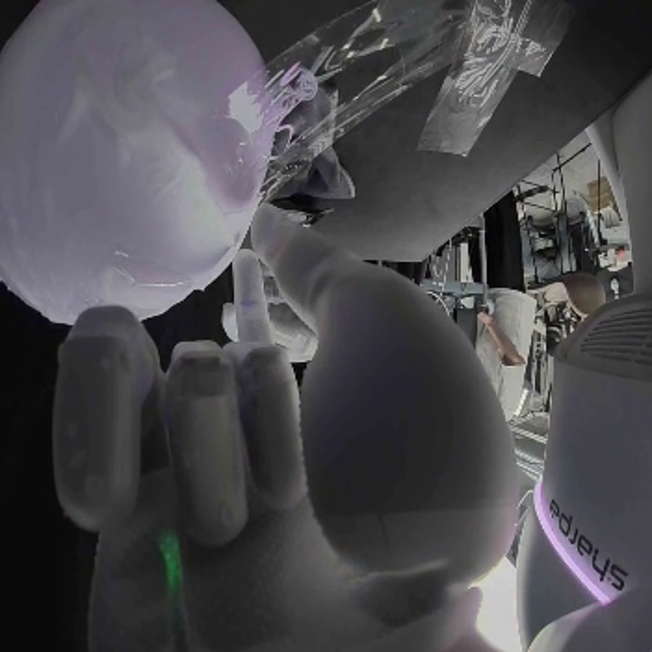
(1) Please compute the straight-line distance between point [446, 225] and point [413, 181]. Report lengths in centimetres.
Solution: 16.0 cm
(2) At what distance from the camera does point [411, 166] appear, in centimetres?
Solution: 27.0 cm
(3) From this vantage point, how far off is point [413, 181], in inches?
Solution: 11.8 in
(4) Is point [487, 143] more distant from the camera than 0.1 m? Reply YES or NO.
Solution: YES
